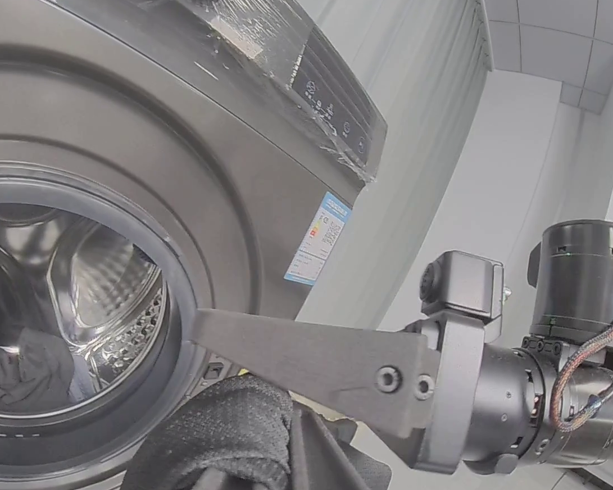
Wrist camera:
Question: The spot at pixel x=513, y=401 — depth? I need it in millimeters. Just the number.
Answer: 98

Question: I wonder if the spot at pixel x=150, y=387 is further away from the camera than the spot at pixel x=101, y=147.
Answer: yep

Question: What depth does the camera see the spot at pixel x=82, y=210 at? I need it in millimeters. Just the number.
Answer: 158

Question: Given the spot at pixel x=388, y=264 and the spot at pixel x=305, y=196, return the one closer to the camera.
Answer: spot at pixel x=305, y=196

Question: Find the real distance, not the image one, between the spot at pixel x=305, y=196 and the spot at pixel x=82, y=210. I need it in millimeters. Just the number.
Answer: 206

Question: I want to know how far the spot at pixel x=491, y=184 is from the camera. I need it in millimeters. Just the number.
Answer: 2308

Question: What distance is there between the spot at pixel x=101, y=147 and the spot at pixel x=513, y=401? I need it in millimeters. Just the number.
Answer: 262

